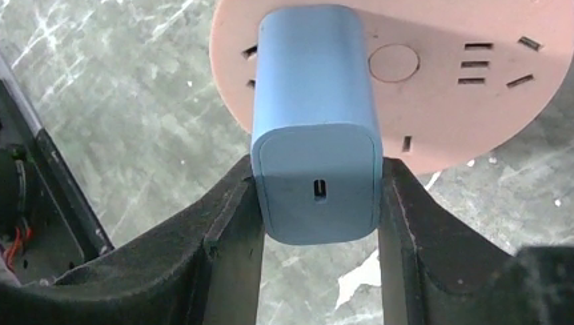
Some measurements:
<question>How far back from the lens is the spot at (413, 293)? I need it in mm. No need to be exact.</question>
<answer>81</answer>
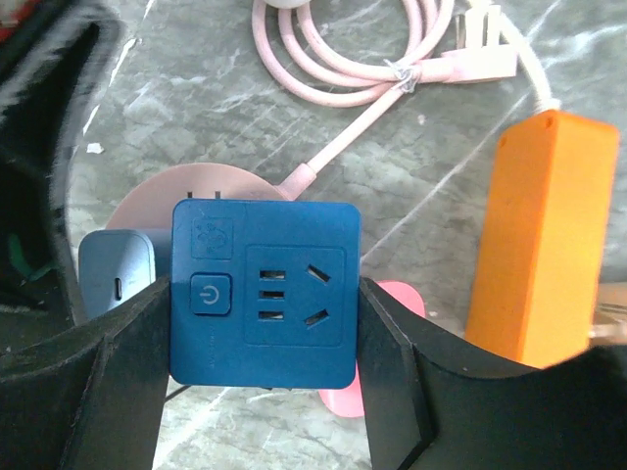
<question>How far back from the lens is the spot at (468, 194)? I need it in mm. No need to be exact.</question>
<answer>244</answer>
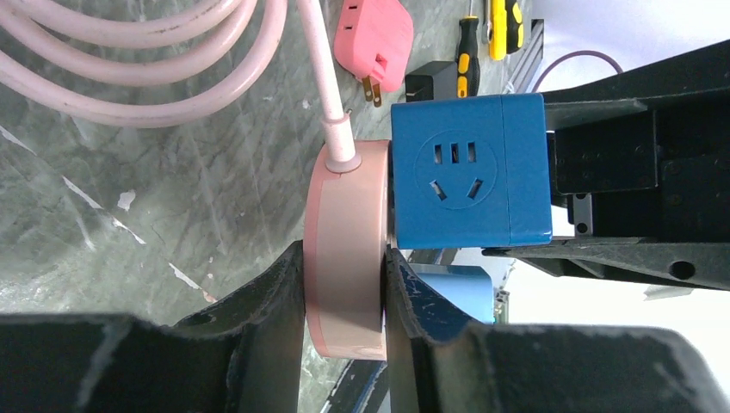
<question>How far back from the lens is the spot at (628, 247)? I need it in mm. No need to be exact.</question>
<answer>159</answer>
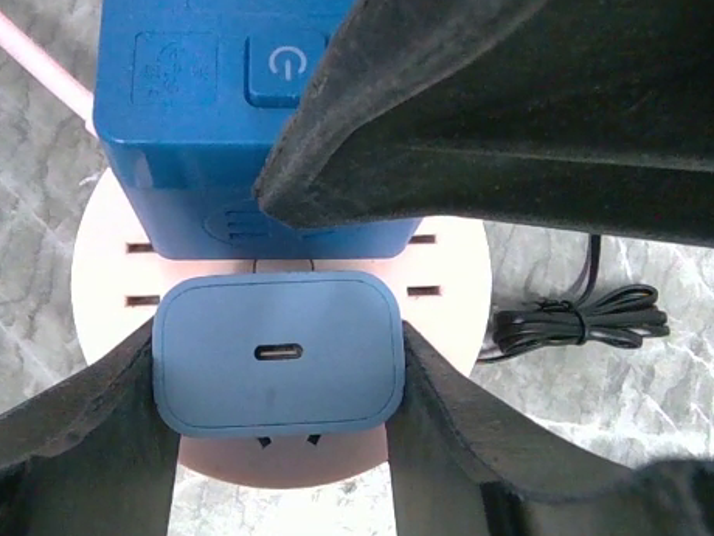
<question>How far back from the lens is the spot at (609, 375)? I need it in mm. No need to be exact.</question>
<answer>241</answer>
